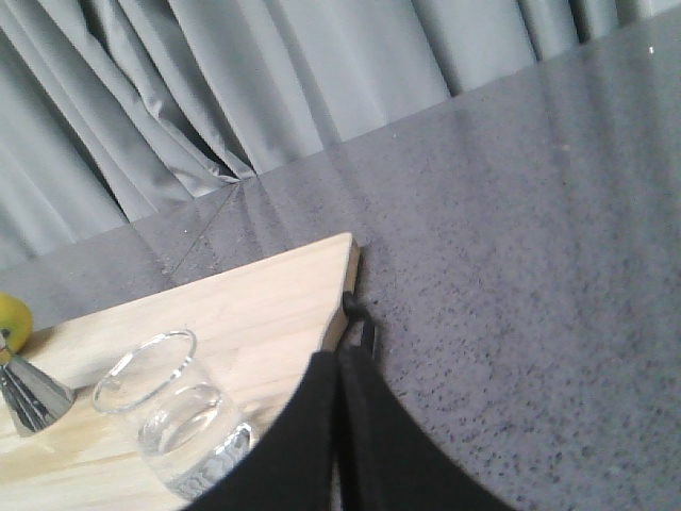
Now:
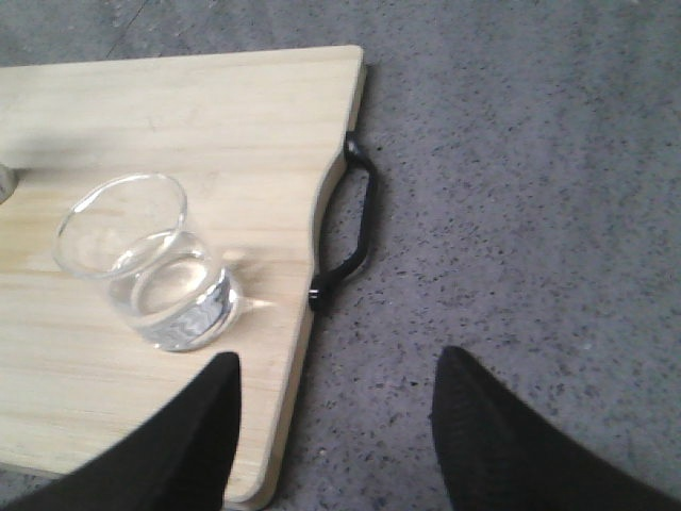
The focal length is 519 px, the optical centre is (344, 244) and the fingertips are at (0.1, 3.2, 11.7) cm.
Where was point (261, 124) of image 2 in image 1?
[274, 304]
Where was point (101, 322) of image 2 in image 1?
[138, 491]
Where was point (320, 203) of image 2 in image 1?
[325, 350]
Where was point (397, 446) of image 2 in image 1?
out of view
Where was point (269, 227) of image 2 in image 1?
[281, 377]
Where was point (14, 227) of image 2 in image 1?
[69, 432]
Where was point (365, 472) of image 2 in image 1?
out of view
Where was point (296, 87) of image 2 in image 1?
[301, 272]
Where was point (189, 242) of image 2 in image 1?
[208, 395]
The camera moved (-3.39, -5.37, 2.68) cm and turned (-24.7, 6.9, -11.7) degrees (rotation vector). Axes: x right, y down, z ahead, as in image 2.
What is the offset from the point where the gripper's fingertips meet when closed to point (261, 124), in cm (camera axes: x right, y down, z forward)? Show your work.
Match in image 1: (274, 304)
Lens distortion: small
Corrected for the turn = (274, 304) rotated by (24.7, -6.9, 11.7) degrees = (216, 50)
Parallax in y = 50 − 124 = -74 px
Pixels from centre = 50 − 244 = -194 px
Depth = (focal length × move down − pixels from centre × move ahead) ÷ parallax = (519 × (-5.37) − (-194) × 2.68) ÷ (-74) = (-2787.03 − (-519.92)) ÷ (-74) = -2267.11 ÷ (-74) = 30.6 cm
Right of the camera = (x − centre x) × depth ÷ focal length = (261 − 344) × 30.6 ÷ 519 = -4.9 cm
Down from the camera = (y − centre y) × depth ÷ focal length = (124 − 244) × 30.6 ÷ 519 = -7.1 cm
From the fingertips = (right, down, depth) − fingertips = (-4.9, -7.1, 30.6) − (0.1, 3.2, 11.7) = (-5.0, -10.3, 18.9) cm
Is that point where the fingertips would close? no
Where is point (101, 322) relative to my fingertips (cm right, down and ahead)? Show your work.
Match in image 1: (138, 491)
Lens distortion: small
Corrected for the turn = (138, 491) rotated by (24.7, -6.9, 11.7) degrees = (60, 208)
Parallax in y = 208 − 322 = -114 px
Pixels from centre = 208 − 244 = -36 px
Depth = (focal length × move down − pixels from centre × move ahead) ÷ parallax = (519 × (-5.37) − (-36) × 2.68) ÷ (-114) = (-2787.03 − (-96.48)) ÷ (-114) = -2690.55 ÷ (-114) = 23.6 cm
Right of the camera ≈ -10.9 cm
Down from the camera ≈ 3.5 cm
From the fingertips = (right, down, depth) − fingertips = (-10.9, 3.5, 23.6) − (0.1, 3.2, 11.7) = (-11.0, 0.3, 11.9) cm
Is that point where the fingertips would close? no
